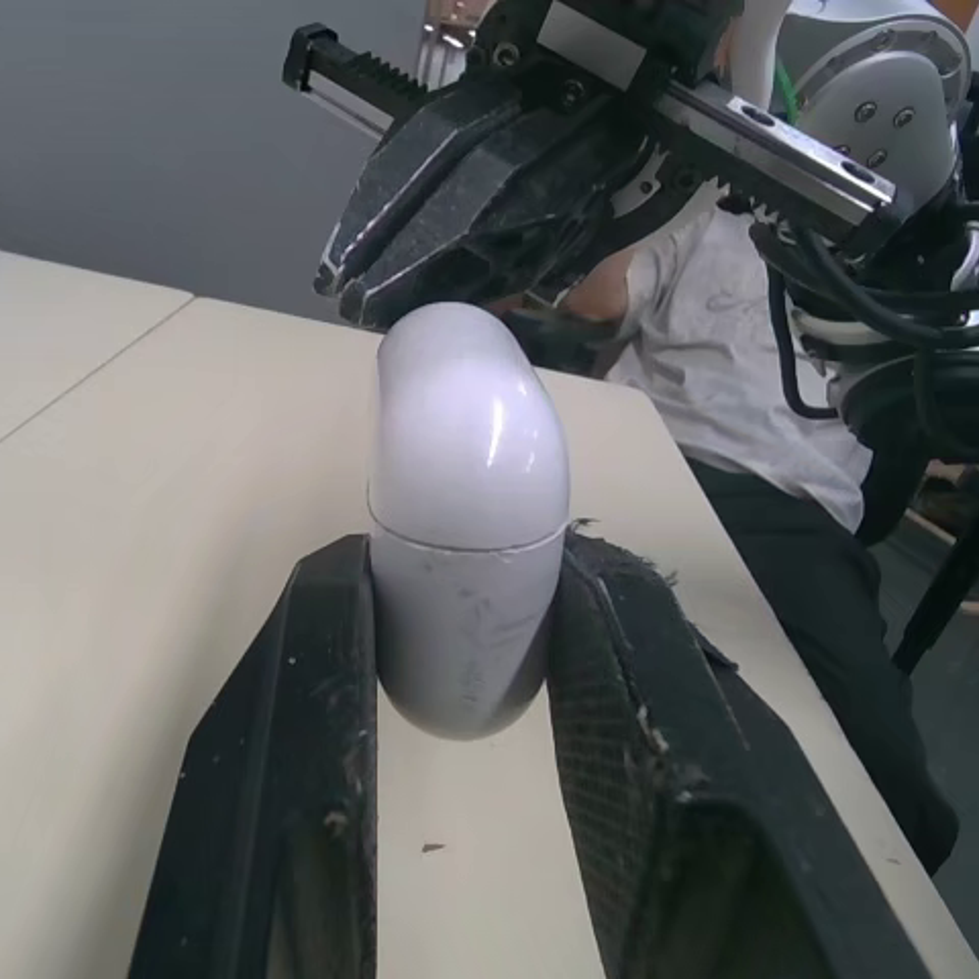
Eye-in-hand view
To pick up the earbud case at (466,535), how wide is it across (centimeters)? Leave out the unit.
1.9
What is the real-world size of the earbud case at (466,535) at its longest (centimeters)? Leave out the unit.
4.8
